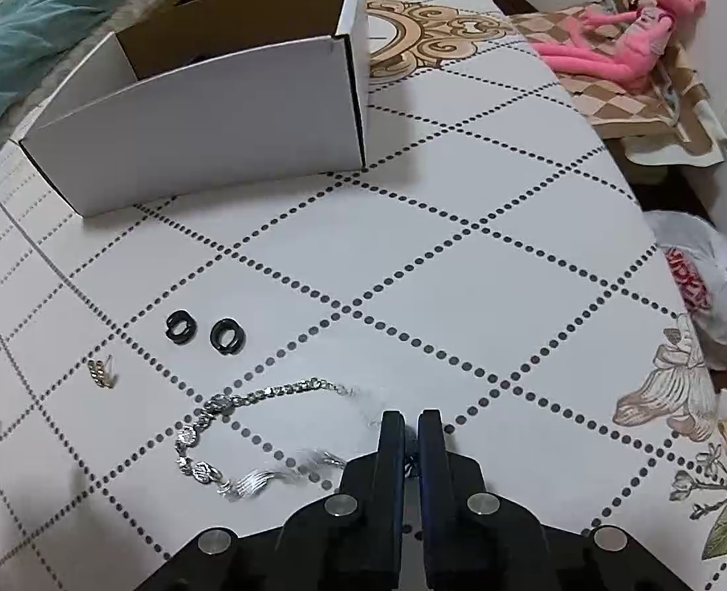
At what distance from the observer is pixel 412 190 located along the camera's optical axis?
178mm

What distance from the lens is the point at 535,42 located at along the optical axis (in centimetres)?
64.5

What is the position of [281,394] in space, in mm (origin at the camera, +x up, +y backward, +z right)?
(-34, -138, -29)

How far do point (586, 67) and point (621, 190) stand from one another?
2.022 ft

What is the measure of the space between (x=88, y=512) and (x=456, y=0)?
443mm

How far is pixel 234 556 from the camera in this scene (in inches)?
2.43

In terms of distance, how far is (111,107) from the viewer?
0.469ft

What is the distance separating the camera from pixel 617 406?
0.119 meters

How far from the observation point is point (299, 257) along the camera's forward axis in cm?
16.7

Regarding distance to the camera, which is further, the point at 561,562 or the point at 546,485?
the point at 546,485

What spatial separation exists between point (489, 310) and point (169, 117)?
157mm

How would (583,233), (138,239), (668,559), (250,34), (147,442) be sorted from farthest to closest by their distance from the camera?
(250,34) > (138,239) > (583,233) > (147,442) > (668,559)

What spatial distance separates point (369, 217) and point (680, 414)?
0.487ft

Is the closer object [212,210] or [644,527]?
[644,527]

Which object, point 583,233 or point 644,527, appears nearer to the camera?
point 644,527

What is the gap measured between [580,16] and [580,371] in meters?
0.882

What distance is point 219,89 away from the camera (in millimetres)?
145

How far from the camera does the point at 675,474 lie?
0.333 feet

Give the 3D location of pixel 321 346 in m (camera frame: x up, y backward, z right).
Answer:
(-0.018, -0.146, -0.015)

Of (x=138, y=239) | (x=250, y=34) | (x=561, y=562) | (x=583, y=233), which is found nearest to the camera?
(x=561, y=562)

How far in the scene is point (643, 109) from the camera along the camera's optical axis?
52.3cm

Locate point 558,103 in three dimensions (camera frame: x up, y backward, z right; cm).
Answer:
(11.5, -20.2, 11.1)

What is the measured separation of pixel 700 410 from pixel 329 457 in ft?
0.453
